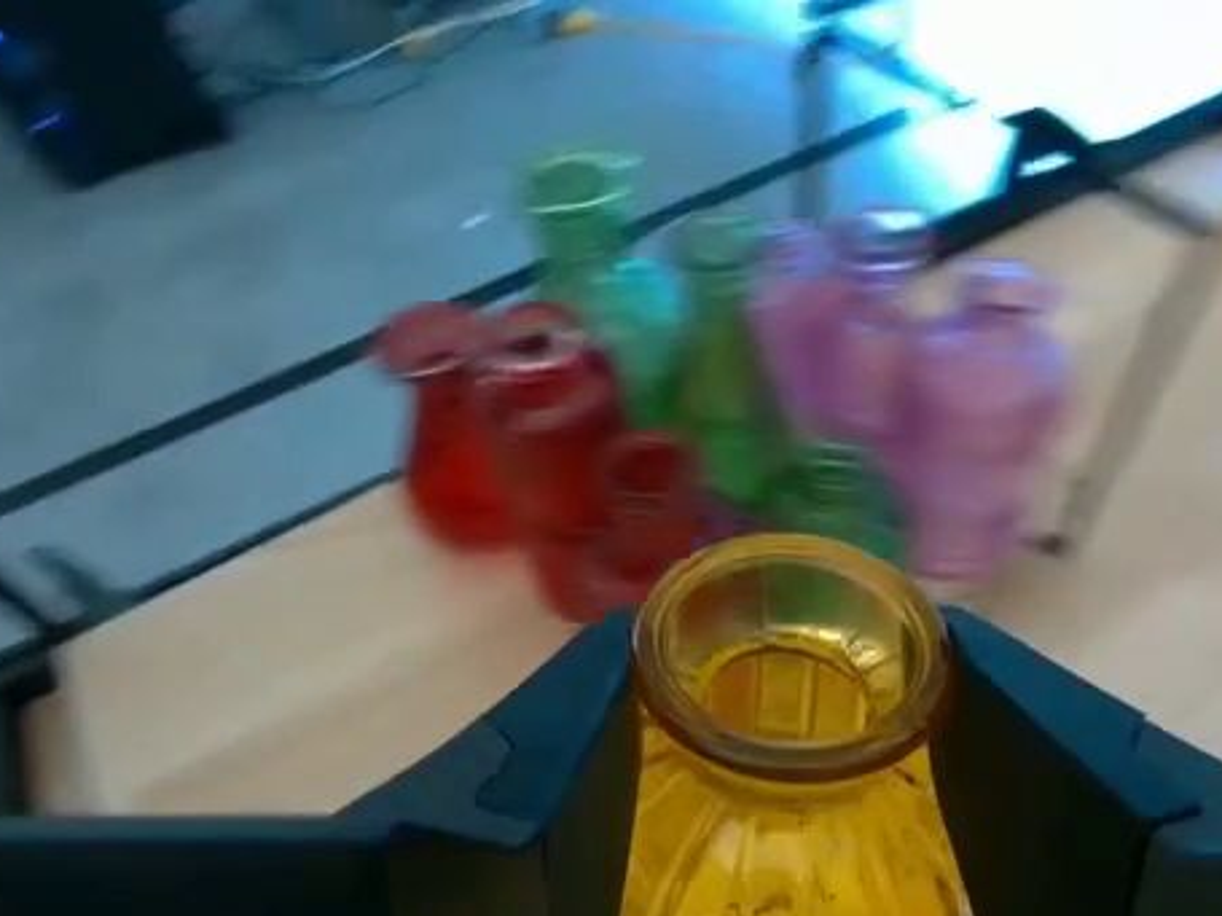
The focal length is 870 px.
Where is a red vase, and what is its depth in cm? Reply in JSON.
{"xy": [425, 345], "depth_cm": 32.2}
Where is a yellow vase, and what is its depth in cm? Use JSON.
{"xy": [793, 871], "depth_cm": 10.1}
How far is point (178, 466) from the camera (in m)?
1.594
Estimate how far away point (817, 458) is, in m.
0.303
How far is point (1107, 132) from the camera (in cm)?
59.9
